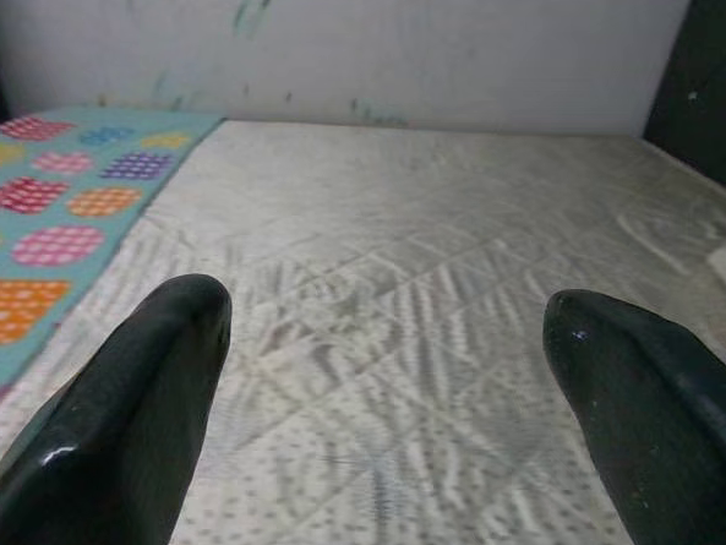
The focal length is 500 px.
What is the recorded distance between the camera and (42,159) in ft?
3.38

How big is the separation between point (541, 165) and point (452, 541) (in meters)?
0.97

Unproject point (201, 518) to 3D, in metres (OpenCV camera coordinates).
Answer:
(-0.136, 0.207, 0.418)

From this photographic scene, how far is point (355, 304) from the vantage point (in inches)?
26.94

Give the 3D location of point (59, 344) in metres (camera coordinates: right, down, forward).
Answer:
(-0.360, 0.086, 0.589)

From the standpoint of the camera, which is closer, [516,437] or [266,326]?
[516,437]

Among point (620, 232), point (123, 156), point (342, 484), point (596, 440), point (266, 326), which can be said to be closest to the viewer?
point (596, 440)

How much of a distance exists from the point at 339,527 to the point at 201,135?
1.05m

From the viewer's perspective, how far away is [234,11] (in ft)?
4.13

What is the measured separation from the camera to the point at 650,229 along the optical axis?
0.93 metres

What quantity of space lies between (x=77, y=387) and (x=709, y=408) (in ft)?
0.26

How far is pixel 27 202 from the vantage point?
0.88 meters

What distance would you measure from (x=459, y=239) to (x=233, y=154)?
582mm

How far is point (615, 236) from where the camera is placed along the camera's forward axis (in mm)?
900

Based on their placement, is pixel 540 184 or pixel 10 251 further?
pixel 540 184

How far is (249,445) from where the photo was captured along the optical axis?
482mm

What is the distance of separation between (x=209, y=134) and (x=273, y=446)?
97.1 cm

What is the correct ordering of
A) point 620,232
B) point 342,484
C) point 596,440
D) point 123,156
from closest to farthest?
point 596,440, point 342,484, point 620,232, point 123,156

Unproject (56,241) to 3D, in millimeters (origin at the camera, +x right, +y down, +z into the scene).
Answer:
(-482, -48, 783)

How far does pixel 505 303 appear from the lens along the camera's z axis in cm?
70.6

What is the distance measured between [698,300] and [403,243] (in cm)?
45.0

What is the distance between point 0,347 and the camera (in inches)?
22.81

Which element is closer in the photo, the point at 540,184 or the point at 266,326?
the point at 266,326
